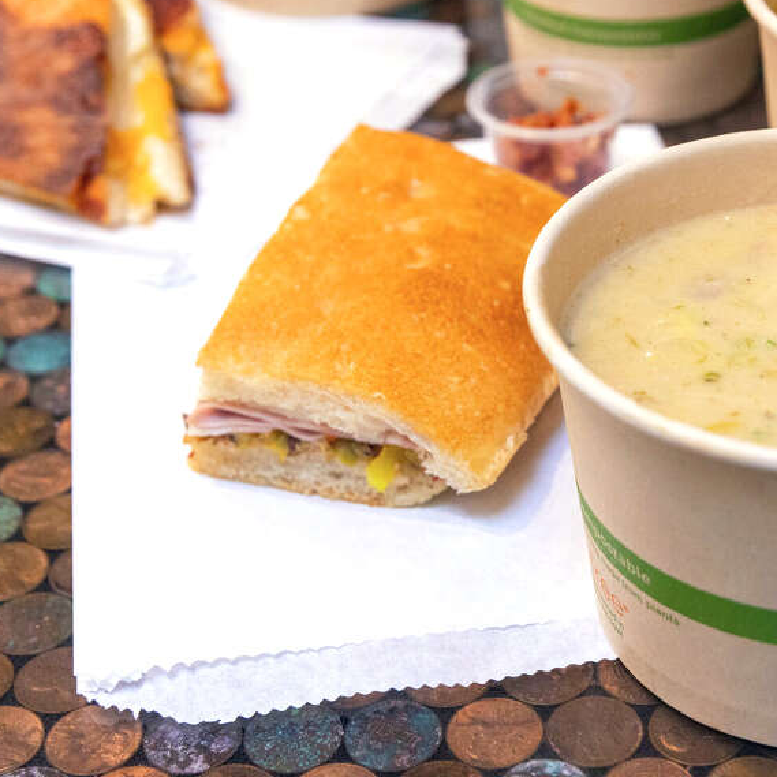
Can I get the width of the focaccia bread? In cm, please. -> 7.5cm
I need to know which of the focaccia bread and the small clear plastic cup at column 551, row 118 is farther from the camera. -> the small clear plastic cup
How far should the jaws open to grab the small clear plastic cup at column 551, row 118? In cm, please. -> 4.2cm
